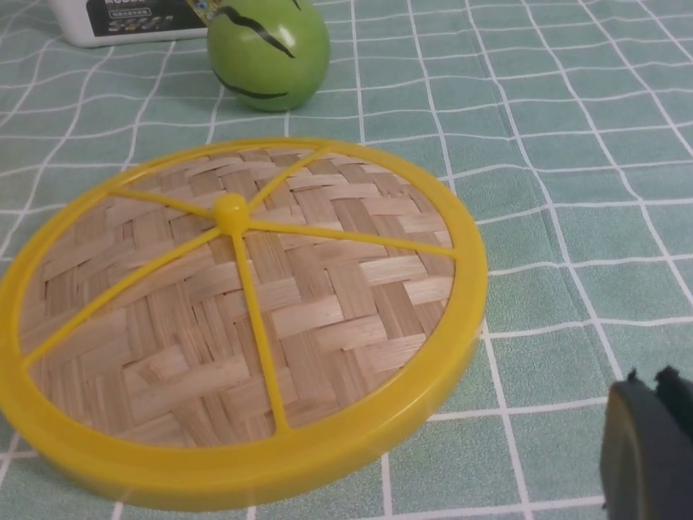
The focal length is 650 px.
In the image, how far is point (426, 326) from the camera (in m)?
0.257

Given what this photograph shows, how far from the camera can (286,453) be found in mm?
225

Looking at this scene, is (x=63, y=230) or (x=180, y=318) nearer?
(x=180, y=318)

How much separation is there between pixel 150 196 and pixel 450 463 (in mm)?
192

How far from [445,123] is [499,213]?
0.094m

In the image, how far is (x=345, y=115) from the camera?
16.64 inches

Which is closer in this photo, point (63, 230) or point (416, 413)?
point (416, 413)

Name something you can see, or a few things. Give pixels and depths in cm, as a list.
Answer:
- lid [236,318]: 26.1 cm

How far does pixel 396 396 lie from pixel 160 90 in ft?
1.045

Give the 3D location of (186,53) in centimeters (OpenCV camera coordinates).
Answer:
(-12.1, -15.7, 50.6)

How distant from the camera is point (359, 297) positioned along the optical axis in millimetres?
267

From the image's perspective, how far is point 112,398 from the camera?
0.245 metres

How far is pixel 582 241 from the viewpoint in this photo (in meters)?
0.317

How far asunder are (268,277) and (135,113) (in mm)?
227

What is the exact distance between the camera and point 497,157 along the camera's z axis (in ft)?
1.228

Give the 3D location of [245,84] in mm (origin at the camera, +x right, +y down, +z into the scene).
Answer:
(-61, -107, 405)

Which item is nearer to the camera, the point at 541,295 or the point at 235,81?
the point at 541,295

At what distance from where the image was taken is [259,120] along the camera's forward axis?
0.425 meters
